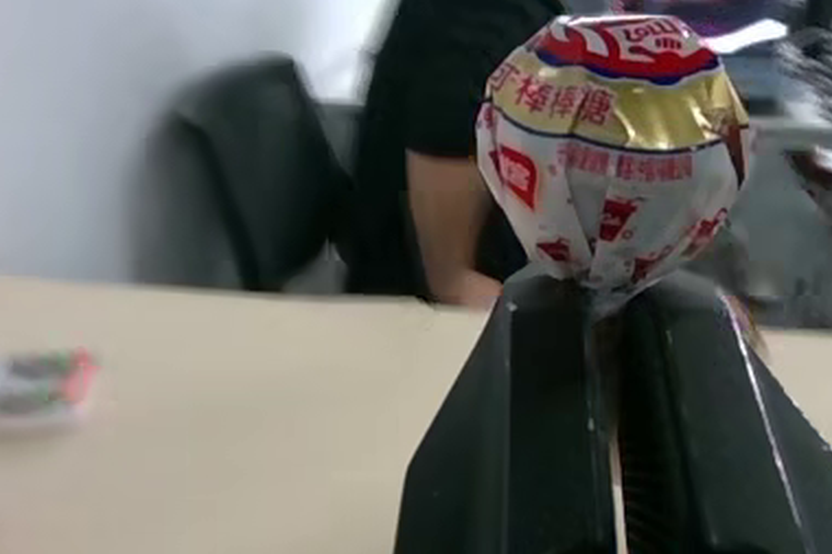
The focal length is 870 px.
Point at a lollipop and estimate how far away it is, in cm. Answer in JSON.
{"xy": [609, 152], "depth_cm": 7.8}
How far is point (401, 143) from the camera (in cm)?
94.4
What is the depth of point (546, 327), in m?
0.076
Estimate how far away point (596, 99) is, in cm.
8.1
